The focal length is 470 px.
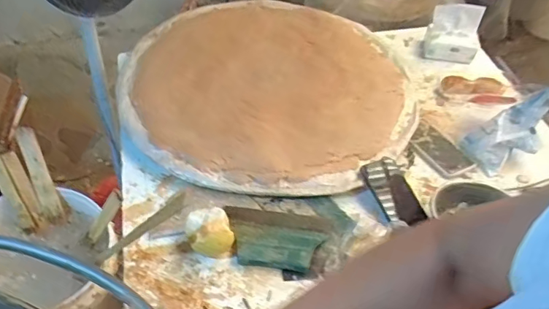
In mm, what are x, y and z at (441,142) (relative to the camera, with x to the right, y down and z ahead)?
(350, -19, 1058)

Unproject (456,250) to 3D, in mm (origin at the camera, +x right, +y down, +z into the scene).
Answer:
(146, 80, 395)

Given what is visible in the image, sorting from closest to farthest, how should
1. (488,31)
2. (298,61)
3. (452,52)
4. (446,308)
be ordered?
(446,308)
(298,61)
(452,52)
(488,31)

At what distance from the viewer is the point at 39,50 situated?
248.3 centimetres

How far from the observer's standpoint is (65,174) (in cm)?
180.5

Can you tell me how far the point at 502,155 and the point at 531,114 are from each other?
0.330ft

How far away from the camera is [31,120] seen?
6.637 ft

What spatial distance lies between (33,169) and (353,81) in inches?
27.73

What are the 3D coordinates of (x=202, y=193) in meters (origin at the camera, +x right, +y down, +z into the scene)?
(-0.139, 0.077, 0.880)

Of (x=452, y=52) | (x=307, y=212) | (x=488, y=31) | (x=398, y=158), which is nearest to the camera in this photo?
(x=307, y=212)

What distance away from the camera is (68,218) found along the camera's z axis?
88.4 cm

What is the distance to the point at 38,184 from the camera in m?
0.851

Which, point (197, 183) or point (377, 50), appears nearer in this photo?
point (197, 183)

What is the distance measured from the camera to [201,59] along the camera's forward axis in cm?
113.5

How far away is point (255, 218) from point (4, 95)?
3.161ft

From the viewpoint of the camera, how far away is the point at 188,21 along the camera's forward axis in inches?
49.72

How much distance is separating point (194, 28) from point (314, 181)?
56.8cm

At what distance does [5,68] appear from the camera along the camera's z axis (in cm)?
225.4

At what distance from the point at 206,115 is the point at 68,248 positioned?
0.396 m

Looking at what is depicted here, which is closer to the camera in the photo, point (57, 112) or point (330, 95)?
point (330, 95)

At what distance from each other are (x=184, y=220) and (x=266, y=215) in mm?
155

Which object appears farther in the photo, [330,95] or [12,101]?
[12,101]

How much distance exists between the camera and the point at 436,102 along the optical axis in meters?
1.166
